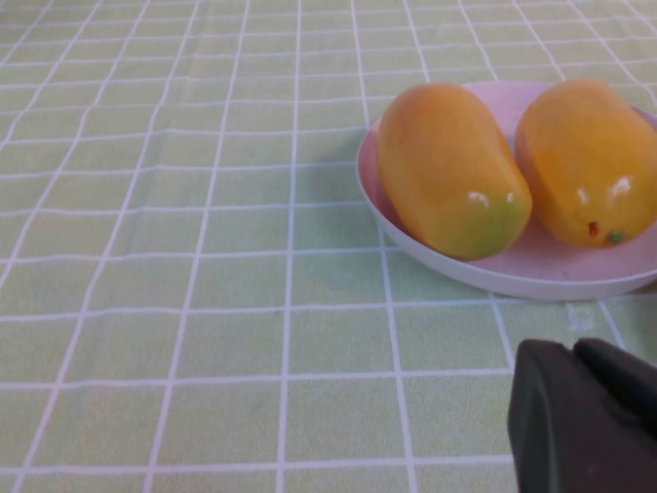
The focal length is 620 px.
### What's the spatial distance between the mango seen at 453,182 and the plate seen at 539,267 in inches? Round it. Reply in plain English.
My estimate is 3 inches.

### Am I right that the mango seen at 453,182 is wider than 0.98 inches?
Yep.

